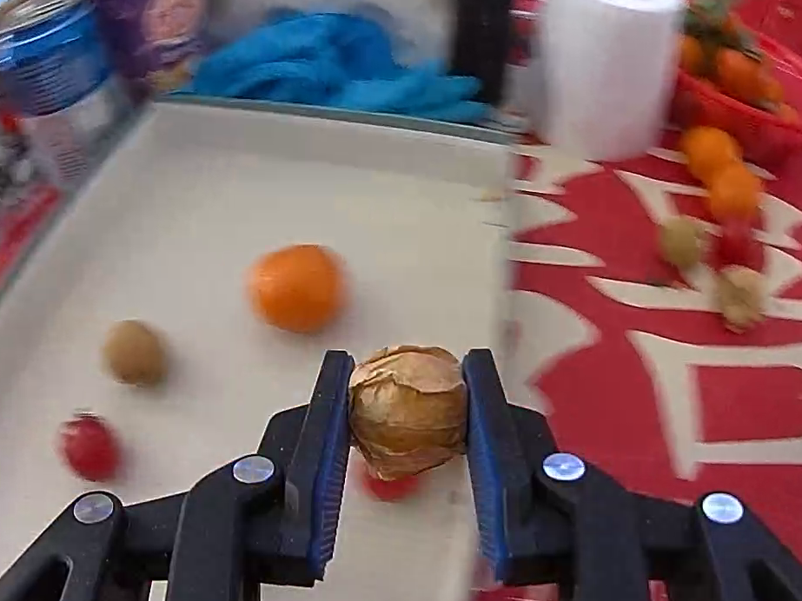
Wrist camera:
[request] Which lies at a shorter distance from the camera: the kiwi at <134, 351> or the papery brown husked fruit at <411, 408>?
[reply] the papery brown husked fruit
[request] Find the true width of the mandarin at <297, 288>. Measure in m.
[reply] About 0.037 metres, judging by the image.
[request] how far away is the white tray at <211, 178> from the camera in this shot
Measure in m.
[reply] Roughly 0.279 metres.
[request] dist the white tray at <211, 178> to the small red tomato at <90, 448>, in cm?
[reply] Roughly 16.5 centimetres.
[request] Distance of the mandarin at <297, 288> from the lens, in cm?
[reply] Looks like 19.3 centimetres.
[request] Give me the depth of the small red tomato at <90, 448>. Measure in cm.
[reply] The depth is 15.1 centimetres.
